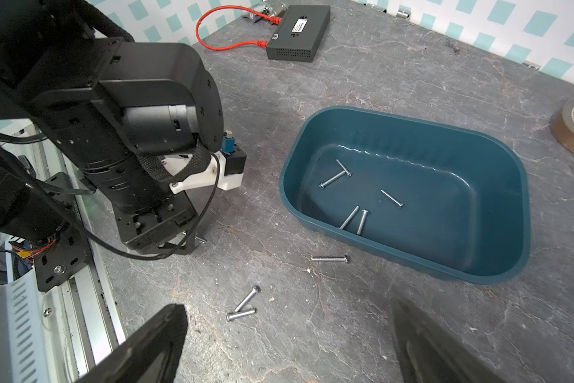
How far the fingers are from the teal storage box located at (422, 262)?
=> Close to 16.4 cm.
